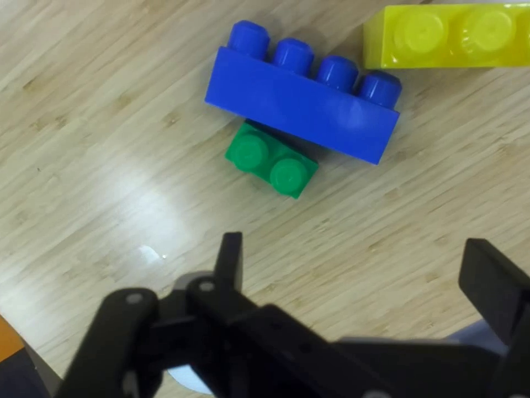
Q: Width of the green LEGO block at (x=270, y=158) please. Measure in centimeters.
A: 2.9 cm
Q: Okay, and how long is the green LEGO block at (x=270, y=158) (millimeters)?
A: 58 mm
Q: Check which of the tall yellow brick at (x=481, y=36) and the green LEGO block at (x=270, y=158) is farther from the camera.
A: the green LEGO block
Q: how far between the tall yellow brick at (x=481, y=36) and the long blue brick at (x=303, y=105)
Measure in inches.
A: 4.4 in
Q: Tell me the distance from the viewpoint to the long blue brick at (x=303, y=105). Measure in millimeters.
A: 265 mm
